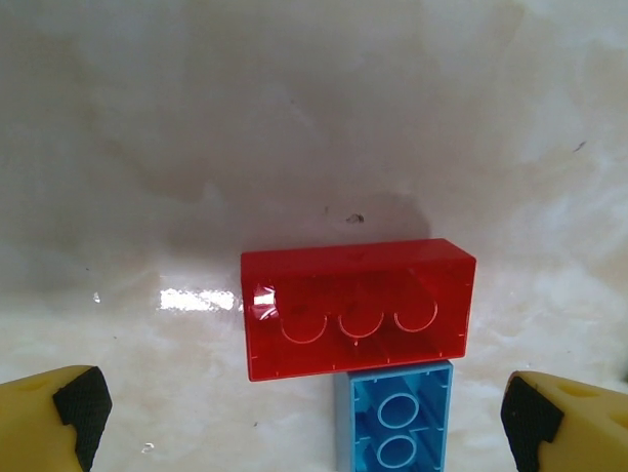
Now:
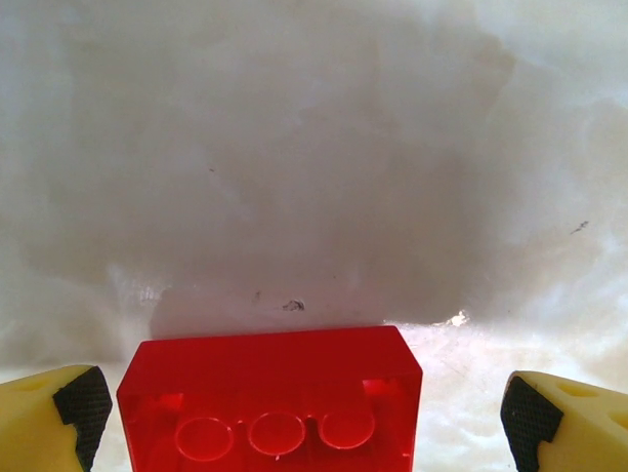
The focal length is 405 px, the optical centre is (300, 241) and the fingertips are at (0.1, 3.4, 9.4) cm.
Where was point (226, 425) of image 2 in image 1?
[320, 311]
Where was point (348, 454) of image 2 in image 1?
[413, 338]
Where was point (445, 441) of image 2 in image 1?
[478, 342]
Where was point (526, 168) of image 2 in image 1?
[535, 98]
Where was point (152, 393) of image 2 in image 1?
[261, 284]
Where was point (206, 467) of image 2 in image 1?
[303, 350]
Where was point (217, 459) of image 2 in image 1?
[313, 341]
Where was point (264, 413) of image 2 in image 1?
[349, 300]
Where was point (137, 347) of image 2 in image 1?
[239, 257]
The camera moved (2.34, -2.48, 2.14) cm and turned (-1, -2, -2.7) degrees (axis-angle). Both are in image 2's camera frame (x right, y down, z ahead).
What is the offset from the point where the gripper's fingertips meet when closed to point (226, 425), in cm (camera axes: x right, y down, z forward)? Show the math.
Same point in image 1: (320, 311)
Lens distortion: small
With the camera's turn undone = (320, 311) rotated by (1, 2, 2.7) degrees = (331, 305)
Parallax in y = 305 - 425 = -120 px
Pixels from centre = 305 - 241 = 64 px
Depth = (focal length * move down - pixels from centre * move ahead) / parallax = (405 * (-2.48) - 64 * 2.14) / (-120) = (-1004.4 - 136.96) / (-120) = -1141.36 / (-120) = 9.5 cm
Right of the camera = (x - centre x) * depth / focal length = (226 - 300) * 9.5 / 405 = -1.7 cm
Down from the camera = (y - centre y) * depth / focal length = (425 - 241) * 9.5 / 405 = 4.3 cm
Offset = (right, down, depth) - fingertips = (-1.7, 4.3, 9.5) - (0.1, 3.4, 9.4) = (-1.8, 0.9, 0.1) cm
Between the fingers? yes
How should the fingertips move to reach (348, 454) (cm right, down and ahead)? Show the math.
Same point in image 1: (413, 338)
Lens distortion: small
With the camera's turn undone = (413, 338) rotated by (1, 2, 2.7) degrees = (423, 337)
Parallax in y = 337 - 454 = -117 px
Pixels from centre = 337 - 241 = 96 px
Depth = (focal length * move down - pixels from centre * move ahead) / parallax = (405 * (-2.48) - 96 * 2.14) / (-117) = (-1004.4 - 205.44) / (-117) = -1209.84 / (-117) = 10.3 cm
Right of the camera = (x - centre x) * depth / focal length = (348 - 300) * 10.3 / 405 = 1.2 cm
Down from the camera = (y - centre y) * depth / focal length = (454 - 241) * 10.3 / 405 = 5.4 cm
Offset = (right, down, depth) - fingertips = (1.2, 5.4, 10.3) - (0.1, 3.4, 9.4) = (1.1, 2.0, 0.9) cm
Between the fingers? no
